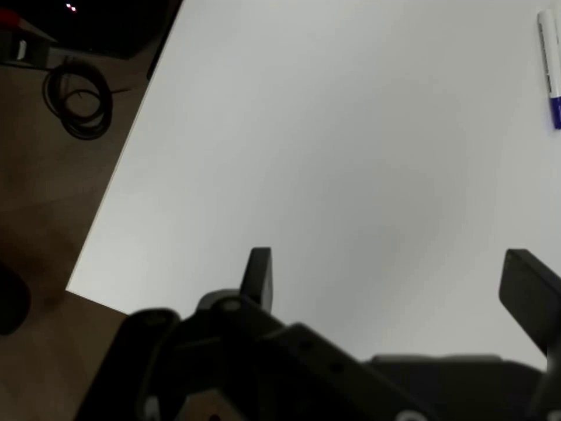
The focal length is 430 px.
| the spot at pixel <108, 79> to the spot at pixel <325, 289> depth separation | 0.714 m. |
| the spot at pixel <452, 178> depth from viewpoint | 0.500 m. |
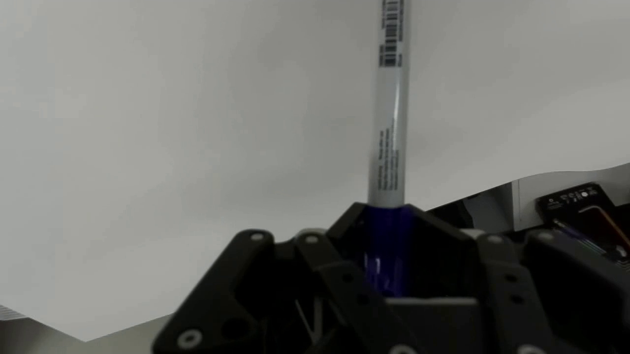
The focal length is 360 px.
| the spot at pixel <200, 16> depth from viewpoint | 0.250 m. |
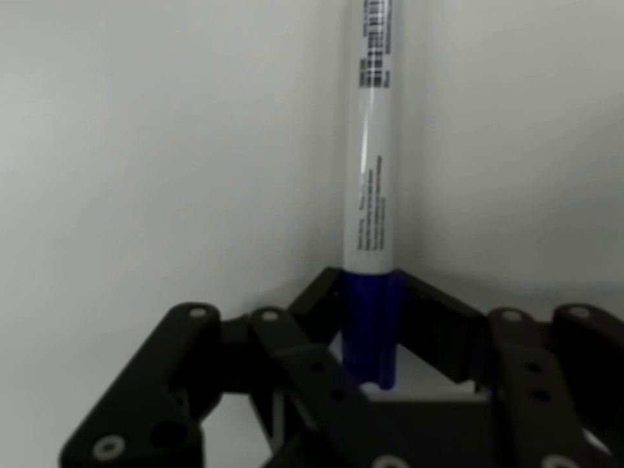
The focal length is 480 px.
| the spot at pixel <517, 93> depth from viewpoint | 0.163 m. |
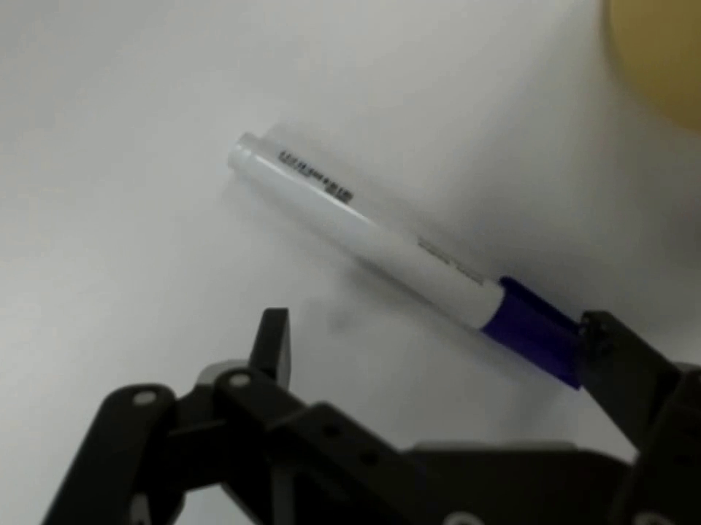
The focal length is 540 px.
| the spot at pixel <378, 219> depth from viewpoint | 0.174 m. |
